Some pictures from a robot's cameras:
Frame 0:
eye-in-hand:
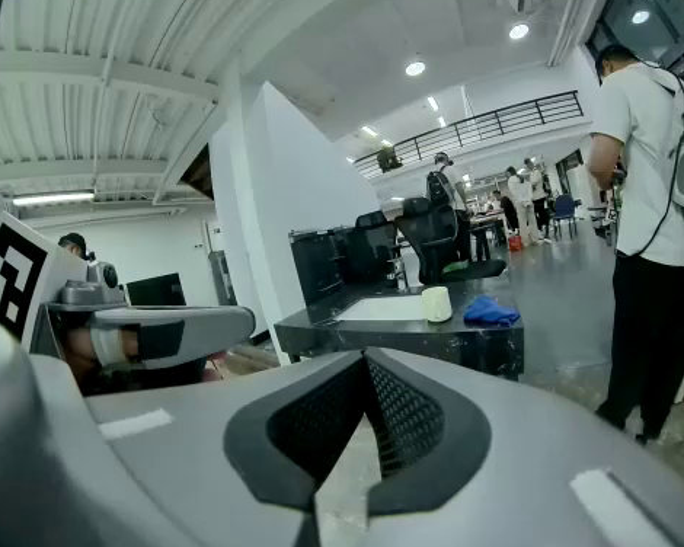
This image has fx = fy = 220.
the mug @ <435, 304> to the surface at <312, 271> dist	4.8 feet
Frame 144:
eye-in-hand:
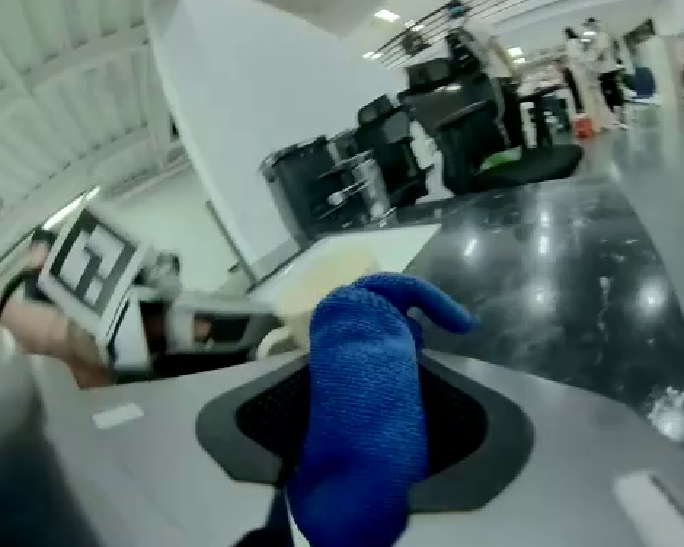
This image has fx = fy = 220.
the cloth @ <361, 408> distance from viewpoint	0.2 feet
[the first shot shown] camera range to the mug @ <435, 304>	2.1 feet
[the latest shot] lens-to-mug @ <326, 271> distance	0.5 feet
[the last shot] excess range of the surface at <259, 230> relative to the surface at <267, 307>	3.4 feet
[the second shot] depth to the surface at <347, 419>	0.2 feet
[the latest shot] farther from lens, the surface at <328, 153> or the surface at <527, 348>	The surface at <328, 153>
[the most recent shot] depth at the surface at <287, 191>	4.7 feet
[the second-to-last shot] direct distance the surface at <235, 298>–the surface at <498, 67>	26.1 feet
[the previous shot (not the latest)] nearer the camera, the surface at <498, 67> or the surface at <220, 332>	The surface at <220, 332>
